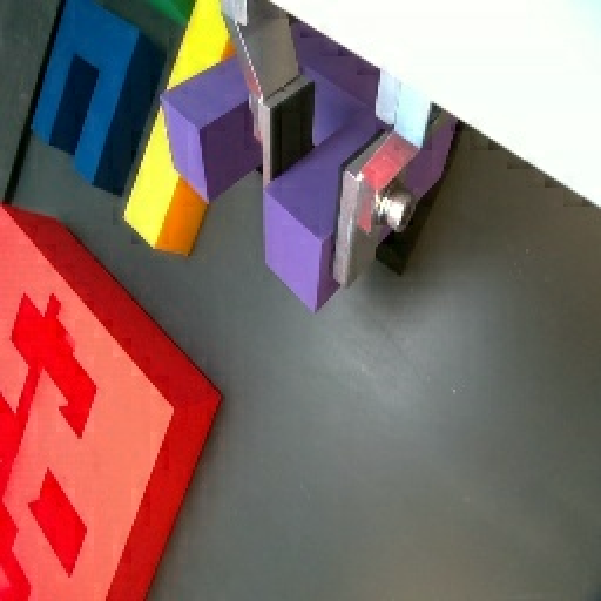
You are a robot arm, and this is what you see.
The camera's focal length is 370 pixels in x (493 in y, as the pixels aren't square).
Q: 11 centimeters: is the spot at (435, 512) farther than that from the camera? (Y/N)
A: Y.
Q: Which is the closer of the two, the spot at (353, 217) or the spot at (95, 520)?
A: From the camera's viewpoint, the closer of the spot at (353, 217) and the spot at (95, 520) is the spot at (353, 217).
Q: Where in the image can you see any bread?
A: The camera can't see the bread from here.
Q: Point to a purple prong.
A: (301, 233)
